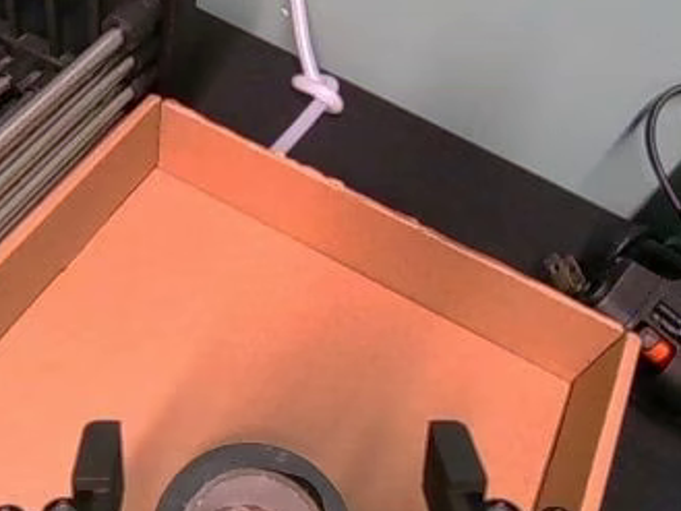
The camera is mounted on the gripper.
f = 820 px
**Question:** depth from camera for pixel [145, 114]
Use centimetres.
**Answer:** 30.5 centimetres

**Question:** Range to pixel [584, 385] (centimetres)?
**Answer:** 30.5 centimetres

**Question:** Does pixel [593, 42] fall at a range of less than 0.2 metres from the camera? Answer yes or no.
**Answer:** no

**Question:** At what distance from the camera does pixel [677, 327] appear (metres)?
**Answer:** 0.301 metres

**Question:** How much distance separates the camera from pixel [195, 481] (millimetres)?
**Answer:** 241 millimetres

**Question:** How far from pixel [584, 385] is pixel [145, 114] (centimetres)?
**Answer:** 18.9 centimetres

